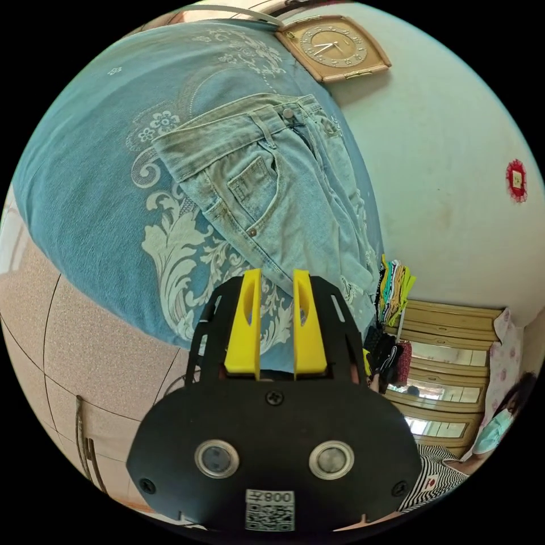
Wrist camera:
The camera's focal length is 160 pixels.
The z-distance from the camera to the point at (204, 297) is 27.4 centimeters.
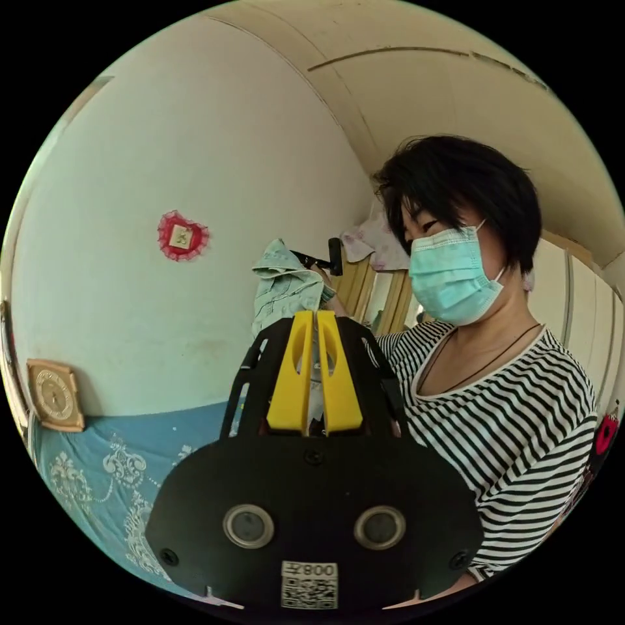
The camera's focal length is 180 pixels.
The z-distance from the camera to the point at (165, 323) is 118.9 centimeters.
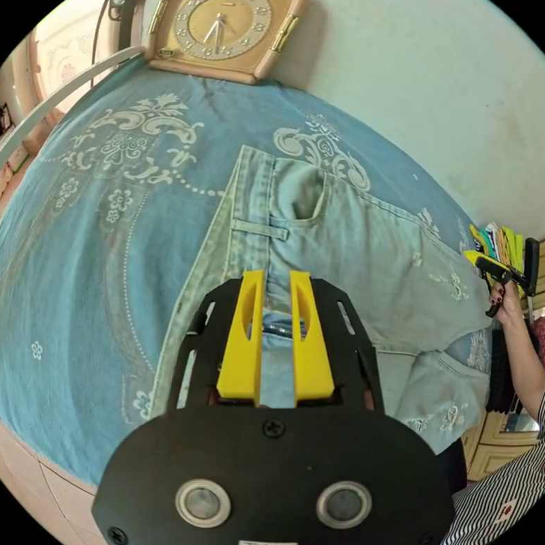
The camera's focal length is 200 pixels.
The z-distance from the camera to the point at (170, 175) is 41.4 centimeters.
